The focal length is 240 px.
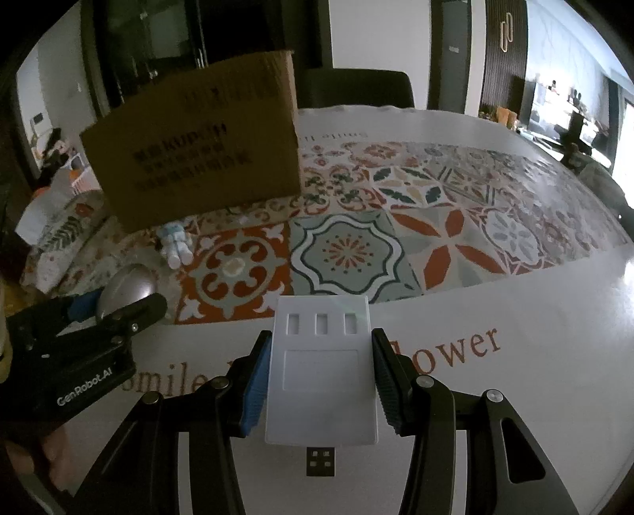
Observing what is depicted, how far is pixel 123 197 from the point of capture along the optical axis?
0.197m

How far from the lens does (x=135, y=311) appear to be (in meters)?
0.113

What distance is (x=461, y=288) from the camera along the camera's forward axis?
0.162m

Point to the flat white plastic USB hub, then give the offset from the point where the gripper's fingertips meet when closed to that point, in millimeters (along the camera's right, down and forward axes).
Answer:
[321,371], offset (-1, 6, -30)

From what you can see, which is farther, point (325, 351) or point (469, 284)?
point (469, 284)

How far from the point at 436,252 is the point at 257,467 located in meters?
0.199

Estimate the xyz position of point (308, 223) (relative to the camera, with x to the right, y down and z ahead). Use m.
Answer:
(-0.011, -0.045, 0.217)

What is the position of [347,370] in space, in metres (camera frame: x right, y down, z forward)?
(0.011, 0.042, 0.099)

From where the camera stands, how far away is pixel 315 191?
0.823 feet

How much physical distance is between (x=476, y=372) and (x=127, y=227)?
1.223ft

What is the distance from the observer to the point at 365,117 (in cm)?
45.3

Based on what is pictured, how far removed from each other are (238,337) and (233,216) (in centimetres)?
13.5

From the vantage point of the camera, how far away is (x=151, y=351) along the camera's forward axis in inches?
5.58

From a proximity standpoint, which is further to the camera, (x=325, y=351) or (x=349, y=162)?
(x=349, y=162)

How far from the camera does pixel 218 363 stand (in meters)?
0.138

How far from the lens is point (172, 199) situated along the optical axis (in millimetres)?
218

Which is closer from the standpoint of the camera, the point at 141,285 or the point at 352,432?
the point at 352,432

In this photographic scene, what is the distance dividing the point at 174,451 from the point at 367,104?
87.2 cm
